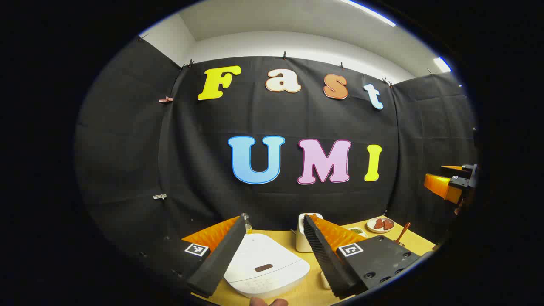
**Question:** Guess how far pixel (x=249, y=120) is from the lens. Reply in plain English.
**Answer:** Relative to the camera, pixel (x=249, y=120) sits at a depth of 78.8 cm.

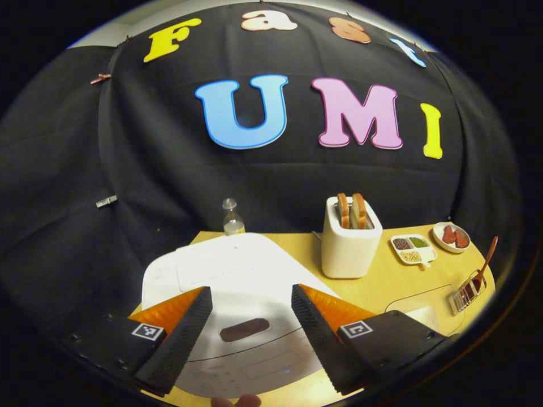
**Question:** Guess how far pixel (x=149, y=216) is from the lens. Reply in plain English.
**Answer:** Relative to the camera, pixel (x=149, y=216) sits at a depth of 70.3 cm.

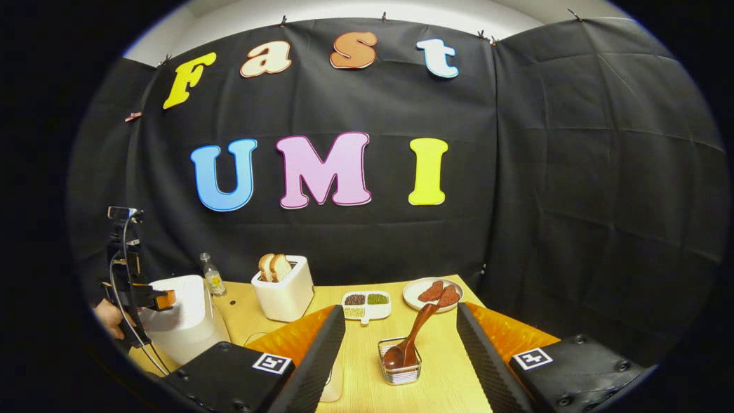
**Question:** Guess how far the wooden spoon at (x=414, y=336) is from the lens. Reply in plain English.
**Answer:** Relative to the camera, the wooden spoon at (x=414, y=336) sits at a depth of 37.0 cm.

